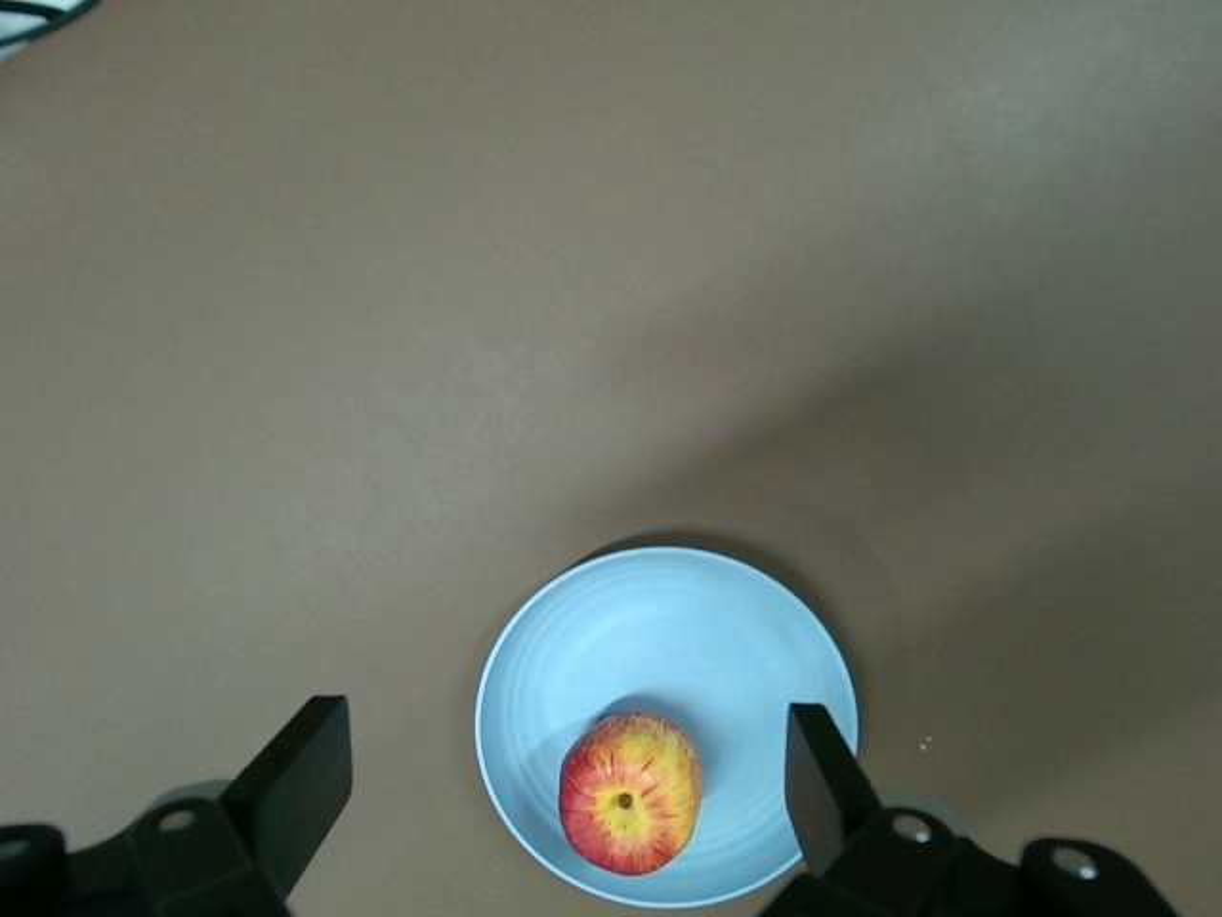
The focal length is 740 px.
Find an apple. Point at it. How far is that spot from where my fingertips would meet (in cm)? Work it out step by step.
Where the fingertips would meet: pixel (570, 746), depth ≈ 16.4 cm
Apple: pixel (631, 774), depth ≈ 34.9 cm
Forward = object depth - fingertip depth = 34.9 - 16.4 = 18.5 cm
Right of the fingertips ≈ 1.7 cm
Down from the fingertips ≈ 8.3 cm
Distance = sqrt(forward^2 + right^2 + down^2) = sqrt(18.5^2 + 1.7^2 + 8.3^2) = 20.3 cm
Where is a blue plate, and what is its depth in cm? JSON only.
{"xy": [684, 635], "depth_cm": 39.7}
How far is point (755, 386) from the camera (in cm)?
38.5
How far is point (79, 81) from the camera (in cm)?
38.4
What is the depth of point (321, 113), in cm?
37.9
